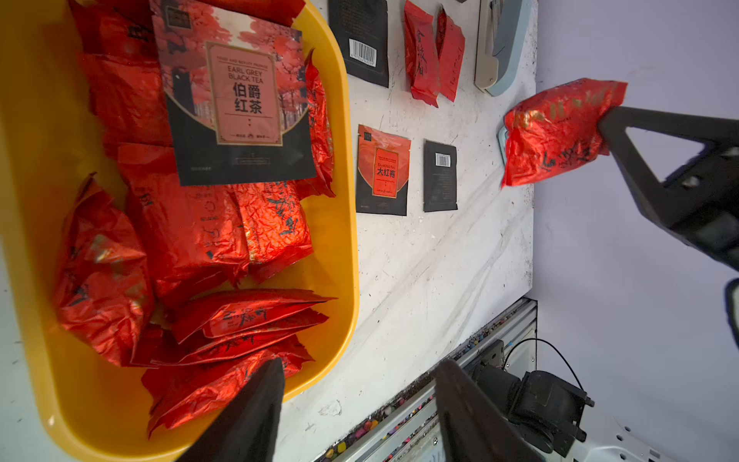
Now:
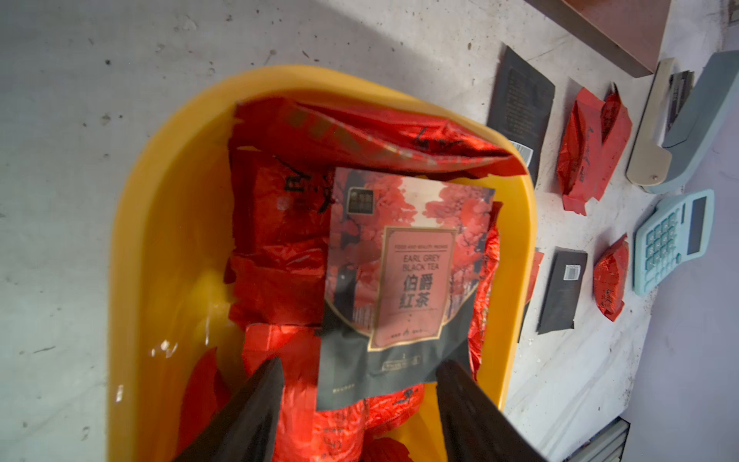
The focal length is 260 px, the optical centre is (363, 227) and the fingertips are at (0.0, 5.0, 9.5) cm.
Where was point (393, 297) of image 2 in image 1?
[227, 99]
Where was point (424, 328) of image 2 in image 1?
[266, 134]
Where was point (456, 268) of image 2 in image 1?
[282, 89]
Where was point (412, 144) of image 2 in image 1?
out of view
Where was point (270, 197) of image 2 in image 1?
[116, 40]
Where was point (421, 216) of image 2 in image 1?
[237, 39]
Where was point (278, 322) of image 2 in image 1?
[144, 138]
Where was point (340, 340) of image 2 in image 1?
[189, 129]
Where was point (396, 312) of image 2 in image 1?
[233, 113]
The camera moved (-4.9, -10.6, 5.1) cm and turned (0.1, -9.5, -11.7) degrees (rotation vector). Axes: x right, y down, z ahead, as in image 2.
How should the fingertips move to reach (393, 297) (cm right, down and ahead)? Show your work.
In image 1: (227, 99)
Lens distortion: small
Corrected for the turn = (227, 99) rotated by (-0.1, 9.5, 11.7) degrees = (304, 88)
Disparity in y = 88 - 297 = -209 px
Pixels from centre = 88 - 227 = -139 px
Depth = (focal length * move down - pixels from centre * move ahead) / disparity = (260 * (-10.6) - (-139) * 5.1) / (-209) = (-2756 - (-708.9)) / (-209) = -2047.1 / (-209) = 9.8 cm
Right of the camera = (x - centre x) * depth / focal length = (393 - 363) * 9.8 / 260 = 1.1 cm
Down from the camera = (y - centre y) * depth / focal length = (297 - 227) * 9.8 / 260 = 2.6 cm
Offset = (right, down, depth) - fingertips = (1.1, 2.6, 9.8) - (0.0, 5.0, 9.5) = (1.1, -2.4, 0.3) cm
Between the fingers? no
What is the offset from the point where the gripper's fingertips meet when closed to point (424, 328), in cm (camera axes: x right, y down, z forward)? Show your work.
In image 1: (266, 134)
Lens distortion: small
Corrected for the turn = (266, 134) rotated by (-0.1, 9.5, 11.7) degrees = (332, 125)
Disparity in y = 125 - 328 = -203 px
Pixels from centre = 125 - 227 = -102 px
Depth = (focal length * move down - pixels from centre * move ahead) / disparity = (260 * (-10.6) - (-102) * 5.1) / (-203) = (-2756 - (-520.2)) / (-203) = -2235.8 / (-203) = 11.0 cm
Right of the camera ≈ 2.6 cm
Down from the camera ≈ 4.0 cm
Offset = (right, down, depth) - fingertips = (2.6, 4.0, 11.0) - (0.0, 5.0, 9.5) = (2.6, -1.0, 1.5) cm
Between the fingers? no
